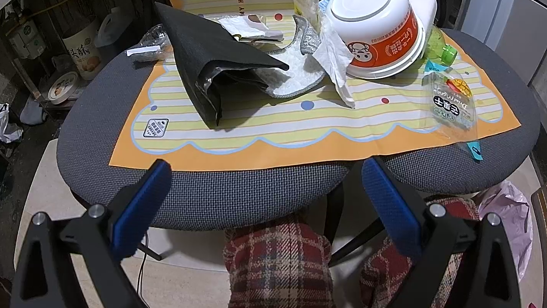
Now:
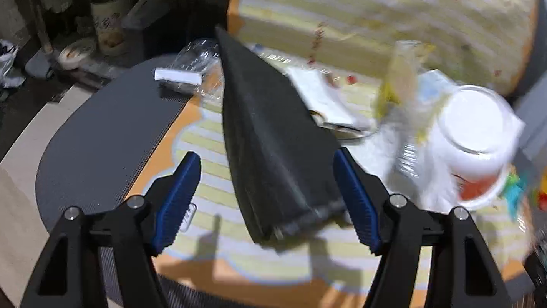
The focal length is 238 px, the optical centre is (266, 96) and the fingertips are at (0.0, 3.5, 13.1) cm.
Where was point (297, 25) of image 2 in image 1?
out of view
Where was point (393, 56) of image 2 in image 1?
out of view
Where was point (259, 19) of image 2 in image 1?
out of view
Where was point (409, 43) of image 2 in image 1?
out of view
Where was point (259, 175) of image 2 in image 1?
[184, 60]
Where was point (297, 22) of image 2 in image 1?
out of view
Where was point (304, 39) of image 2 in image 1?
out of view
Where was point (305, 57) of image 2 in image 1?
[236, 11]
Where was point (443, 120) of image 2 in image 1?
[331, 7]
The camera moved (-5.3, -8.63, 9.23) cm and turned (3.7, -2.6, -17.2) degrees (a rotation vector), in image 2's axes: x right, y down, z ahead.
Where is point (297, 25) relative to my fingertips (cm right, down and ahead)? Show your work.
In image 1: out of view, so can't triangulate
Depth by eye ≈ 34.1 cm
Right of the camera ≈ 4.6 cm
Down from the camera ≈ -10.5 cm
Offset = (right, down, depth) - fingertips = (4.6, -10.5, 34.1) - (0.0, 3.5, 13.1) = (4.6, -14.0, 21.0) cm
If I closed now, would that point be between the fingertips? no
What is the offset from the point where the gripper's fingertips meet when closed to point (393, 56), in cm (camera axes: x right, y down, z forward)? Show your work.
In image 1: out of view, so can't triangulate
Depth by eye ≈ 26.5 cm
Right of the camera ≈ 15.9 cm
Down from the camera ≈ -4.9 cm
Offset = (right, down, depth) - fingertips = (15.9, -4.9, 26.5) - (0.0, 3.5, 13.1) = (15.9, -8.4, 13.4) cm
If I closed now, would that point be between the fingertips? no
